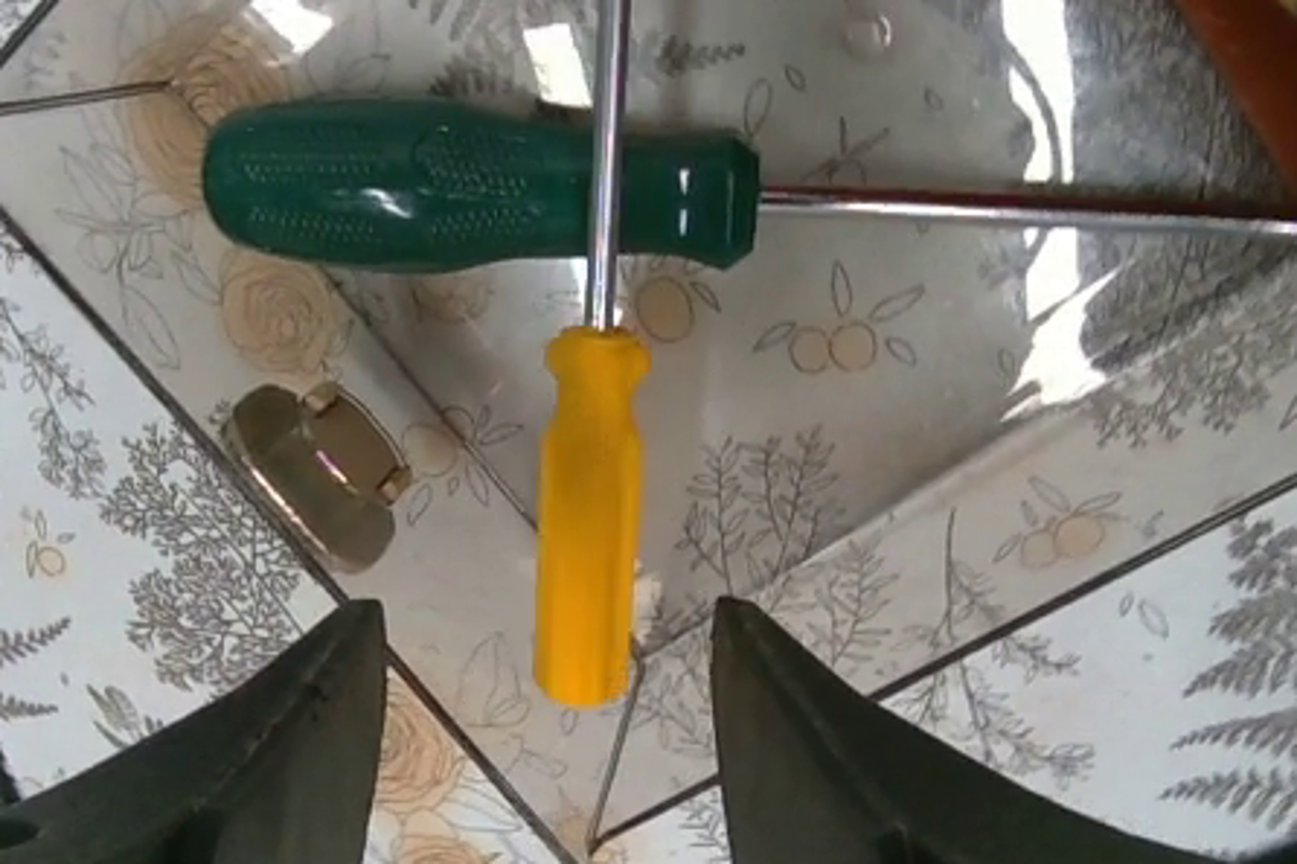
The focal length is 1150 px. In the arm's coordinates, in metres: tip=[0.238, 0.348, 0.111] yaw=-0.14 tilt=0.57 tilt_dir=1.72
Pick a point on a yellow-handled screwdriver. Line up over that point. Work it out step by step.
Yellow-handled screwdriver: at (588, 510)
Where the gripper would land: (605, 495)
Error right in the image ≈ -0.003 m
Error up in the image ≈ -0.002 m
Image right, in the arm's axes = (cos(yaw), sin(yaw)) = (cos(-0.14), sin(-0.14)) = (0.990, -0.140)
Image up, in the arm's axes = (-sin(yaw), cos(yaw)) = (0.140, 0.990)
Move = error right · image right + error up · image up = -0.003 · (0.990, -0.140) + (-0.002) · (0.140, 0.990) = (-0.003, -0.002) m
New position = tip + move = (0.238, 0.348) + (-0.003, -0.002) = (0.235, 0.346) m
Length of the move = √((-0.003)² + (-0.002)²) = 0.004 m
Lined up before moving (within 0.02 m)? 0.004 < 0.02, so yes
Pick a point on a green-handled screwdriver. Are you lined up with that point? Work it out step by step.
Green-handled screwdriver: at (472, 184)
Where the gripper would land: (605, 495)
Error right in the image ≈ -0.024 m
Error up in the image ≈ 0.051 m
Image right, in the arm's axes = (cos(yaw), sin(yaw)) = (cos(-0.14), sin(-0.14)) = (0.990, -0.140)
Image up, in the arm's axes = (-sin(yaw), cos(yaw)) = (0.140, 0.990)
Move = error right · image right + error up · image up = -0.024 · (0.990, -0.140) + 0.051 · (0.140, 0.990) = (-0.017, 0.054) m
New position = tip + move = (0.238, 0.348) + (-0.017, 0.054) = (0.221, 0.402) m
Length of the move = √((-0.017)² + 0.054²) = 0.057 m
Lined up (within 0.02 m)? 0.057 ≥ 0.02, so no
